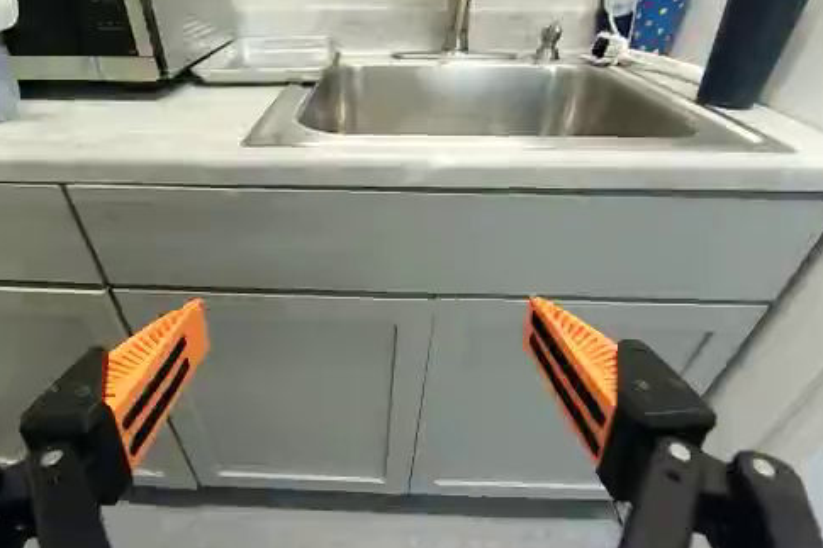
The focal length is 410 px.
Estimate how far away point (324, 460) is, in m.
0.786
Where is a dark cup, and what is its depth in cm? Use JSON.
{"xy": [766, 5], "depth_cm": 49.4}
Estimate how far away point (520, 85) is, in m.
0.841
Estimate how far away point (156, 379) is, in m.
0.140
